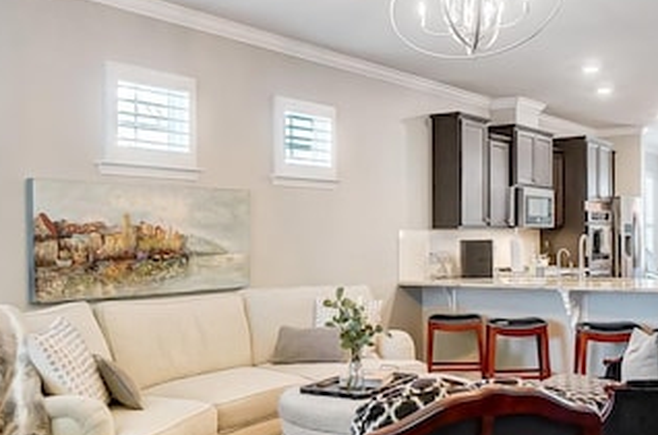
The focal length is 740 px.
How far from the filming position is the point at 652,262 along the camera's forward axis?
12.0 metres

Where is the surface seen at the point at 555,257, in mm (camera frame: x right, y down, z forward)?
(2754, 490, 8736)

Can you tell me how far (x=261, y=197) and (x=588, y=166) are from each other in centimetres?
464

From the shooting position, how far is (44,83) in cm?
438

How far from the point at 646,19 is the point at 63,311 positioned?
4010 millimetres

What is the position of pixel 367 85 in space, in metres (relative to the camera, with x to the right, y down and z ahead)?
(0.34, -1.12, 6.42)

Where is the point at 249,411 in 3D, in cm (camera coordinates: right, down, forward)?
(-42, 105, 411)

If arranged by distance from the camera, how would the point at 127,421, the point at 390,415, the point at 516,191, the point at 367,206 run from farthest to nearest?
the point at 516,191, the point at 367,206, the point at 127,421, the point at 390,415

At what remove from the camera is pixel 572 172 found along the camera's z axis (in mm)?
8517

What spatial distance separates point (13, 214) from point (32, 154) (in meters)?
0.34

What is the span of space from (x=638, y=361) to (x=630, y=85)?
3933 mm

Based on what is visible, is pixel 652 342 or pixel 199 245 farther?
pixel 199 245

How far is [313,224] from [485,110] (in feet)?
9.38

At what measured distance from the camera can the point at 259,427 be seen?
4.19 meters

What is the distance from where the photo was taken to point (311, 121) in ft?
19.4

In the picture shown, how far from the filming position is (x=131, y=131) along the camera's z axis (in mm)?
4778

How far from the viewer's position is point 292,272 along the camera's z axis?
5.71 meters

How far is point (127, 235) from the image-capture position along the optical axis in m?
4.68

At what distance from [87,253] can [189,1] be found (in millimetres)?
1661

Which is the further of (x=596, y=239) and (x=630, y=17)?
(x=596, y=239)

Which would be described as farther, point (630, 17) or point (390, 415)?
point (630, 17)

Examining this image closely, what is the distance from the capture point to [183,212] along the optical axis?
4.97 metres

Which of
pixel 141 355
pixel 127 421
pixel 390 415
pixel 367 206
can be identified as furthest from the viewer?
pixel 367 206
